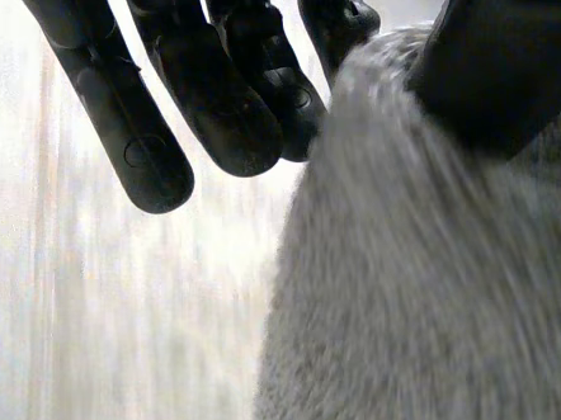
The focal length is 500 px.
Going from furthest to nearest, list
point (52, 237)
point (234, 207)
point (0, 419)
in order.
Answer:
point (234, 207), point (52, 237), point (0, 419)

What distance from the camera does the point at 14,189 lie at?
0.576 m

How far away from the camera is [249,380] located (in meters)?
0.645

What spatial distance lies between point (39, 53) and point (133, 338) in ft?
1.244

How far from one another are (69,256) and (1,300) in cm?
8.1

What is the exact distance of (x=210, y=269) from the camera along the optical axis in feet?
2.202

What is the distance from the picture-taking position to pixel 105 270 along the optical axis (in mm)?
601

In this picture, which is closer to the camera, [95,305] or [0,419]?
[0,419]

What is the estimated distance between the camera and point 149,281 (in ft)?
2.049

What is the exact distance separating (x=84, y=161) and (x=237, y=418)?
369 mm

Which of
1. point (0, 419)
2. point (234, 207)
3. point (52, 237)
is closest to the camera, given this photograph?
point (0, 419)

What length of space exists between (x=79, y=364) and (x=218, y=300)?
0.184 m

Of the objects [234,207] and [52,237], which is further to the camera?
[234,207]

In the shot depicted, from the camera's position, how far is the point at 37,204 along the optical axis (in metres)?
0.584

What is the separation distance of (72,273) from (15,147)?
6.38 inches

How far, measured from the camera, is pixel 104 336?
576mm

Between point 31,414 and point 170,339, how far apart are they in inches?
6.37

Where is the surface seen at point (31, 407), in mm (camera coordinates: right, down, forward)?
(-252, 200, 516)

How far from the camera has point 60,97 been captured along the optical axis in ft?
2.104

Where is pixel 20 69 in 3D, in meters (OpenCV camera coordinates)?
(-0.321, -0.175, 0.626)

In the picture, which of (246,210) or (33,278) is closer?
(33,278)

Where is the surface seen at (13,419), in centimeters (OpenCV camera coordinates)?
(-26.4, 20.7, 50.5)

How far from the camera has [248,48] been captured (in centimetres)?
13.9
